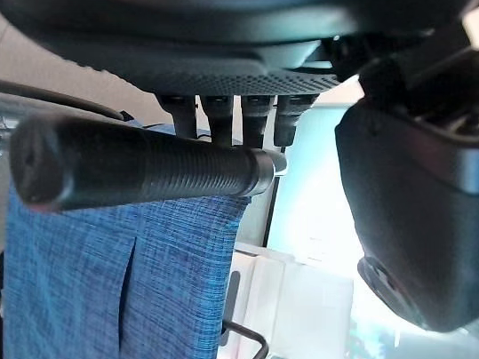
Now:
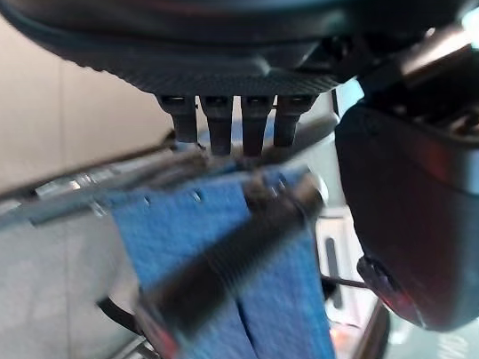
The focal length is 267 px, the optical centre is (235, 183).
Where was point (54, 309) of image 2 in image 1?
out of view
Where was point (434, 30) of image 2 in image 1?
on the gripper
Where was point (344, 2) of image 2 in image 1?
on the gripper
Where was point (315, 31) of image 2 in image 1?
on the gripper
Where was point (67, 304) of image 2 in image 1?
out of view
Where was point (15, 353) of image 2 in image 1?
out of view
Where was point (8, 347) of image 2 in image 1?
out of view
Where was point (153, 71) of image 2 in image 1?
on the gripper
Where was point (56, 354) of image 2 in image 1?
out of view
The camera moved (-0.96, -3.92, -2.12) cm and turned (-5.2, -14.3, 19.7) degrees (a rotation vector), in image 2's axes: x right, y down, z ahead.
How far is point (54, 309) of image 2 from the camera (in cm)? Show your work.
Match in image 1: out of view, so can't triangulate
Depth by eye ≈ 68.3 cm
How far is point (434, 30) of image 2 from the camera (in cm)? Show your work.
Match in image 1: it moves with the camera, so can't triangulate
Depth by eye ≈ 5.1 cm
